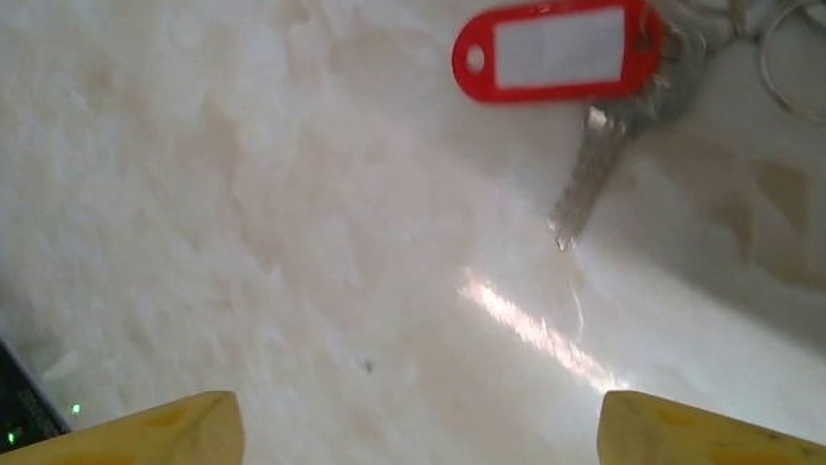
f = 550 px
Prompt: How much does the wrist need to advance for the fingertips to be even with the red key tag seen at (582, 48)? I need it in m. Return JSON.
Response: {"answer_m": 0.054}

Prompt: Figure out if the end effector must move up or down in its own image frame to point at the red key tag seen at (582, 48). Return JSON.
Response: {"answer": "up"}

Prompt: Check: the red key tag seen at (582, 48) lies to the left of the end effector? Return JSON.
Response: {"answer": false}

